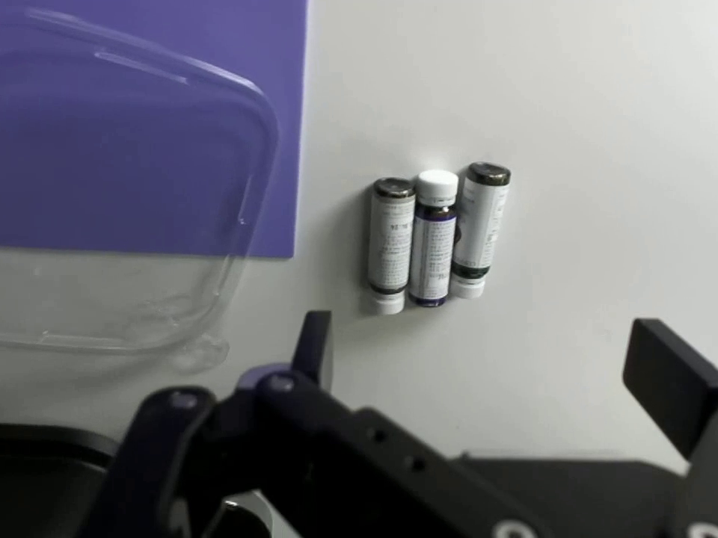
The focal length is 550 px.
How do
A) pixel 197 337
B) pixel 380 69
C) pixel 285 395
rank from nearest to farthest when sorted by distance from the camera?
1. pixel 285 395
2. pixel 380 69
3. pixel 197 337

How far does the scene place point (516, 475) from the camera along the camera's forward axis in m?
0.091

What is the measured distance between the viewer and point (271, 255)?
12.71 inches

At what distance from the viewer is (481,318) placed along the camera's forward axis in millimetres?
359

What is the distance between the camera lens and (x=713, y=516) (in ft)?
0.232

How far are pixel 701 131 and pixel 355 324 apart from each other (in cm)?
23.5

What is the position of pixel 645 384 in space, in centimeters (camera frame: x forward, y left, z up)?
(14.6, -7.8, -3.1)

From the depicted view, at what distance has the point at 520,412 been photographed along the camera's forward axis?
403 millimetres

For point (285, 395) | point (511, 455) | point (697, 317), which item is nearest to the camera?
point (285, 395)

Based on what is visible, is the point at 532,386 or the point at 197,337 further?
the point at 532,386

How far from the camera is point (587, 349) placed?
38.0 centimetres

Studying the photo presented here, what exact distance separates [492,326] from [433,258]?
0.276 feet

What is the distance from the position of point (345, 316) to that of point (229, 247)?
8.5 cm

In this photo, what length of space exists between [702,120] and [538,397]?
21.1cm

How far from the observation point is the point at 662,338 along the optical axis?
0.453 ft

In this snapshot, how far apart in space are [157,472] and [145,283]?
9.97 inches

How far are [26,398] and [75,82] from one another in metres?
0.207

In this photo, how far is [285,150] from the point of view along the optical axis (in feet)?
0.964

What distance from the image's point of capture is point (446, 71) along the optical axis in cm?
28.2

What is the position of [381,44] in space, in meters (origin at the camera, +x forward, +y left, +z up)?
(0.273, -0.011, 0.112)

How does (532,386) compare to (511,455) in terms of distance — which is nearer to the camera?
(532,386)

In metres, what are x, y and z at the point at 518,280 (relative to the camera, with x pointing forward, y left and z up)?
(0.348, -0.102, -0.007)
